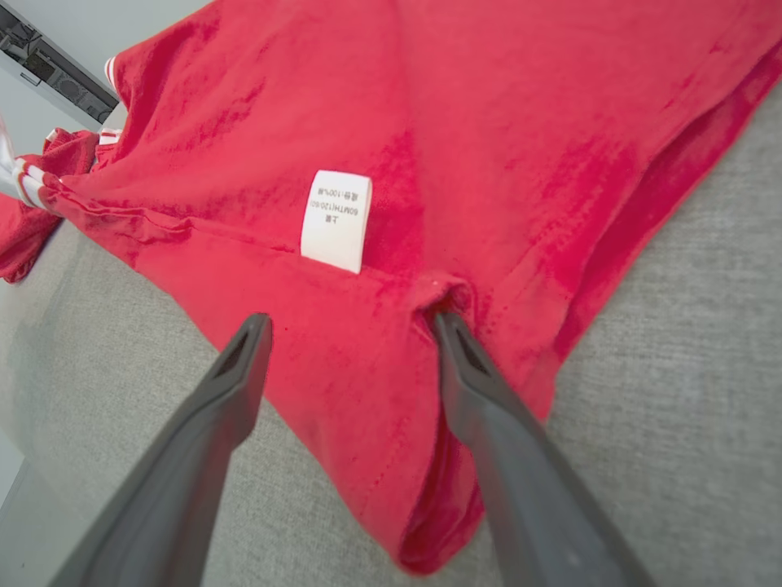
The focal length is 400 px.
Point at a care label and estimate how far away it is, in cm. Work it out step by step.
Location: (339, 196)
Endpoints: (329, 263), (342, 173)
Size in the image = √((342 − 329)² + (263 − 173)²) = 91 px
True size ≈ 3.3 cm
Distance from the camera = focal length × true size / size in the image = 400 × 3.3 / 91 = 14.5 cm
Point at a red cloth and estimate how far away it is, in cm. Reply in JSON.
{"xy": [534, 119], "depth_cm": 12.9}
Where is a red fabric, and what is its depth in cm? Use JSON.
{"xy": [13, 231], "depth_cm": 41.2}
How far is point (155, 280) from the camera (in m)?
0.225
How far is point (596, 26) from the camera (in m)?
0.130
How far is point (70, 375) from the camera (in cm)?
28.4
